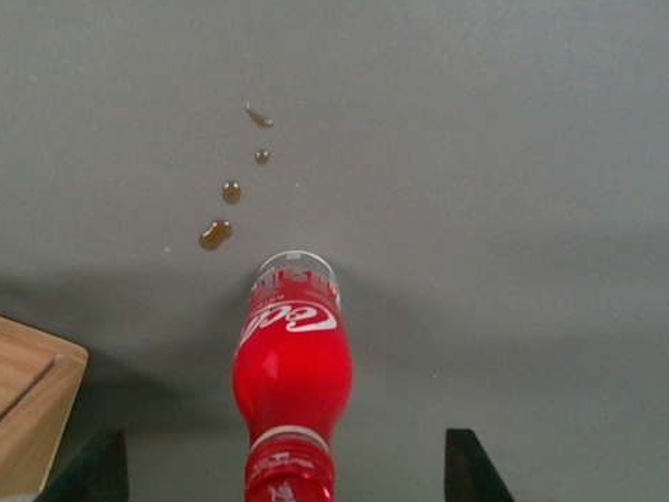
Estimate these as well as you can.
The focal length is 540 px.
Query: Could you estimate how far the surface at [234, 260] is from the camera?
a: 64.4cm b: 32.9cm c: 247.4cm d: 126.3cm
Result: b
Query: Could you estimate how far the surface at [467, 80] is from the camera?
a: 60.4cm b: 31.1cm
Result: b
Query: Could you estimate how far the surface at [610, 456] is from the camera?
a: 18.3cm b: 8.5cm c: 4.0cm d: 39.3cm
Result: d
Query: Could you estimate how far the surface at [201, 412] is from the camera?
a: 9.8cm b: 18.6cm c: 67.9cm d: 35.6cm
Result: d
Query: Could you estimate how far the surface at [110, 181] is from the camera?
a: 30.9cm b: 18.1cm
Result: a
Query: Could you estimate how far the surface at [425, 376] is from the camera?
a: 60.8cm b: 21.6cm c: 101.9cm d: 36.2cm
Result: d
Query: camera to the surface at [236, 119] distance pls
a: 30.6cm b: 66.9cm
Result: a
